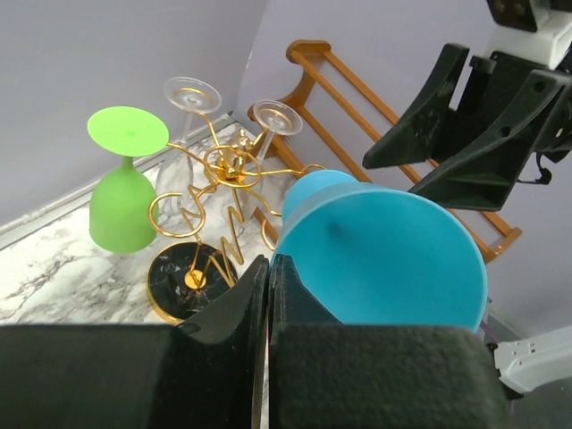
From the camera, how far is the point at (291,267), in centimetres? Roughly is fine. ~13cm.
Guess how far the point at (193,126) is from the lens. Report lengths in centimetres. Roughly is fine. ~85cm.
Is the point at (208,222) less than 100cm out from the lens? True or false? True.
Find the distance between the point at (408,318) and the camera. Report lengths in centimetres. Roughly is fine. ~17cm.
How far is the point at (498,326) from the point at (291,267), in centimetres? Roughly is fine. ~90cm.
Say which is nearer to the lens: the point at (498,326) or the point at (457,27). The point at (457,27).
